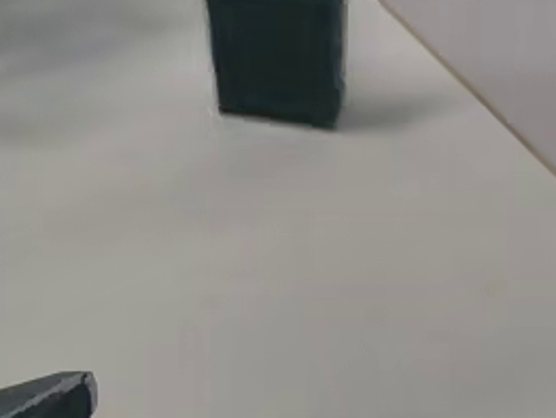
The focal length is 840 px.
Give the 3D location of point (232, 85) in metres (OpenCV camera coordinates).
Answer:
(-0.015, -0.040, 0.284)

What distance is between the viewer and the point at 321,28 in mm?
263

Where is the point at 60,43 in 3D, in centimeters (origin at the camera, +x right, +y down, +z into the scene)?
(-8.0, -6.1, 32.2)

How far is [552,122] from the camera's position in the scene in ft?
0.968

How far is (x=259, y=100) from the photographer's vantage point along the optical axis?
286 mm

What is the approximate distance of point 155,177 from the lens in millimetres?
276

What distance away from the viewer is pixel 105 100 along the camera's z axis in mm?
301

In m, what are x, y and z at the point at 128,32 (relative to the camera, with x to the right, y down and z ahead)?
(-0.056, -0.065, 0.327)

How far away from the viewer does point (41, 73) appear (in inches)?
12.25

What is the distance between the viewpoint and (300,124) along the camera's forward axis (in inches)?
11.46

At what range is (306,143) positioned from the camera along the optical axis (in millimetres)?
288

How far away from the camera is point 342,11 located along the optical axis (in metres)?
0.269
